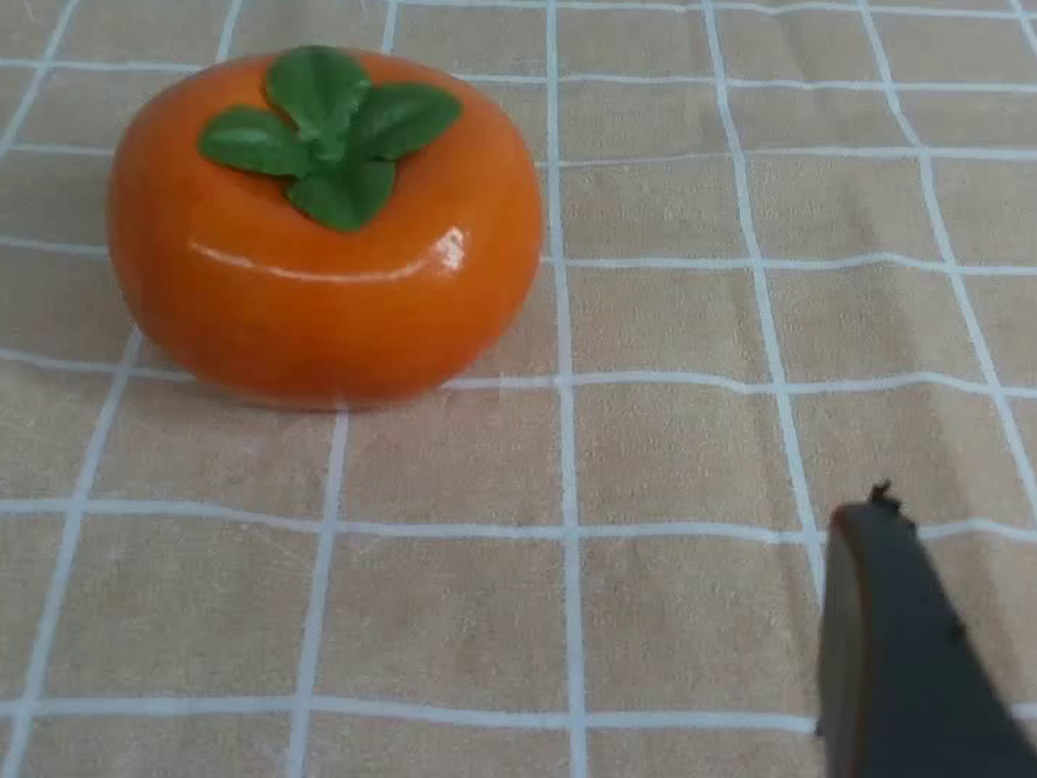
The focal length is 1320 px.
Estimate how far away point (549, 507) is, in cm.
26.4
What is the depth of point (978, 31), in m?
0.39
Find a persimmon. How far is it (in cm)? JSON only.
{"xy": [324, 191], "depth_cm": 24.9}
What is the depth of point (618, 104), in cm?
36.5
